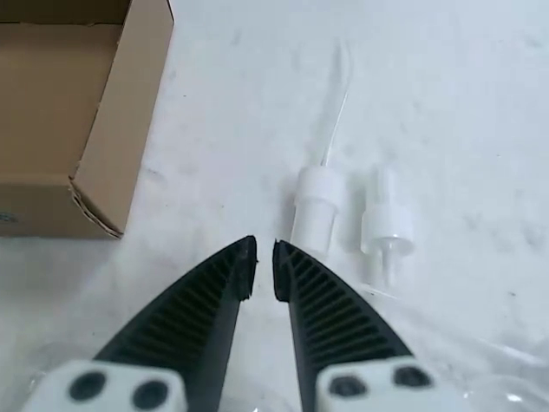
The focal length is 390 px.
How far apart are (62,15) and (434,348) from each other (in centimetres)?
29.3

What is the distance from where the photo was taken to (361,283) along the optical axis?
0.593ft

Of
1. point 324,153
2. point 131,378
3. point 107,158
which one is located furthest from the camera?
point 324,153

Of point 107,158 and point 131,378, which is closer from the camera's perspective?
point 131,378

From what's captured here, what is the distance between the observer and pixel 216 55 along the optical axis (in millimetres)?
257

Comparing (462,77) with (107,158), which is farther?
(462,77)

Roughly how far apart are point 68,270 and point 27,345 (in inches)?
1.39

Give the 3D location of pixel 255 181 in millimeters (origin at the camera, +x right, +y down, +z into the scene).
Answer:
(-10, -13, 208)

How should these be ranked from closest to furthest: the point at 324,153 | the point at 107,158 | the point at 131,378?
the point at 131,378, the point at 107,158, the point at 324,153

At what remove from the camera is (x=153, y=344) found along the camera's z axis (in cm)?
8.6

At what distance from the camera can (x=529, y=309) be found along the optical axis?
0.174 metres

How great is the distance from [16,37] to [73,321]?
20.1cm

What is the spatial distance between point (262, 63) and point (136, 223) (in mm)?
130

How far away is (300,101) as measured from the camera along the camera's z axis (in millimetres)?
237

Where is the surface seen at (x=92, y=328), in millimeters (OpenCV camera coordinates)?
(-80, 54, 174)

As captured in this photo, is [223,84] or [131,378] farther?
[223,84]

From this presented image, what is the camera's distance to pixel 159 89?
0.791 feet

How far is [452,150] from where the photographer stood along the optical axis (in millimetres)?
217

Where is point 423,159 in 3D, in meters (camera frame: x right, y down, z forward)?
(0.082, -0.026, 0.215)

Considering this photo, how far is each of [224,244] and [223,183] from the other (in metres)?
0.035

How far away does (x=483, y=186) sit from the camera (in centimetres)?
20.6

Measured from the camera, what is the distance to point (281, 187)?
0.206 m
